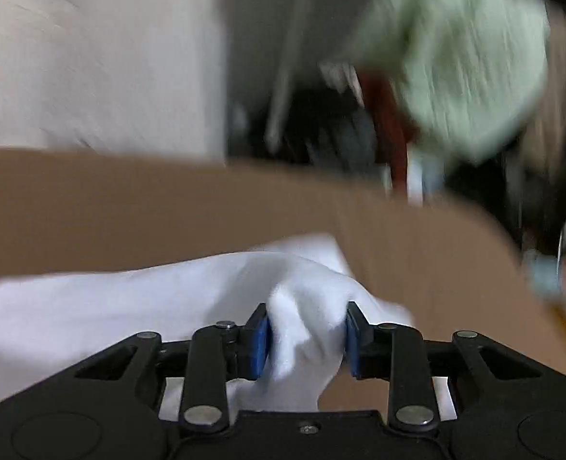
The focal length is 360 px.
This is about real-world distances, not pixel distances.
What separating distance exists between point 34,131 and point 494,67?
927 mm

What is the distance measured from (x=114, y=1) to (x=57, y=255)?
1.536 ft

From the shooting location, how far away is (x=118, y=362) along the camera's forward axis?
0.270 feet

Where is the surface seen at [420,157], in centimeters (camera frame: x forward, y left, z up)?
(81.0, -32.8, 17.6)

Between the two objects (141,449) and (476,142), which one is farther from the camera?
(476,142)

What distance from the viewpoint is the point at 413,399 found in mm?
59

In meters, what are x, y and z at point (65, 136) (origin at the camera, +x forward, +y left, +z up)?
(0.564, 0.408, 0.172)

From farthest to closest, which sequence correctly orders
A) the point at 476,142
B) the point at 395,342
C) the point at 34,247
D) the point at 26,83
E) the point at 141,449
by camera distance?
the point at 476,142 > the point at 26,83 > the point at 34,247 > the point at 395,342 > the point at 141,449

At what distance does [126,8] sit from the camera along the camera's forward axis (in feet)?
1.649

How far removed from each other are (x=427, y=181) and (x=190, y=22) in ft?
2.102

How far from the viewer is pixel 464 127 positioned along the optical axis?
696 millimetres

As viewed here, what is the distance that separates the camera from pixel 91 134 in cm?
58.2

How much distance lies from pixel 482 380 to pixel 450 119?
0.766m

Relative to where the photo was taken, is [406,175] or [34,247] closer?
[34,247]

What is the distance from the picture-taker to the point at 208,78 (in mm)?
594

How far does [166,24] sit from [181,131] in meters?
0.201

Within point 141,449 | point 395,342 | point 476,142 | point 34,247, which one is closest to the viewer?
point 141,449

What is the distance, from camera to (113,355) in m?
0.082

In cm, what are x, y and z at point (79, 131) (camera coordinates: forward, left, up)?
(57.1, 37.9, 17.9)

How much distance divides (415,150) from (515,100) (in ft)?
0.895

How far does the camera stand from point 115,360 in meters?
0.082

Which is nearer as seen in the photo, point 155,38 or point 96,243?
point 96,243

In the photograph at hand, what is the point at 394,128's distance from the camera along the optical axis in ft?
2.618
